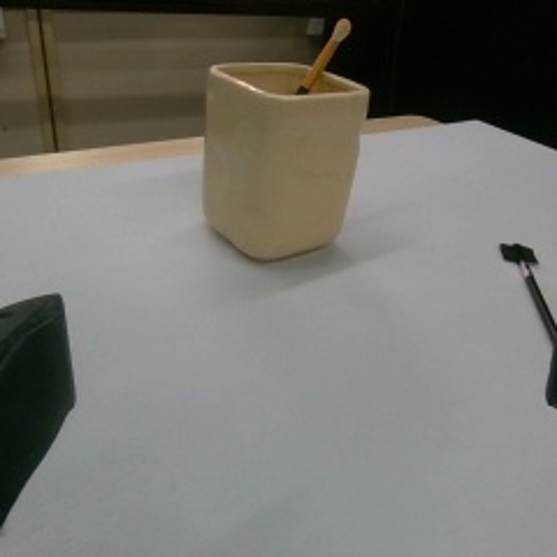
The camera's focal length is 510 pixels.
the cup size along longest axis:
14.0 cm
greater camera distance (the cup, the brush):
the brush
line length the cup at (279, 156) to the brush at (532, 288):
19.7 cm
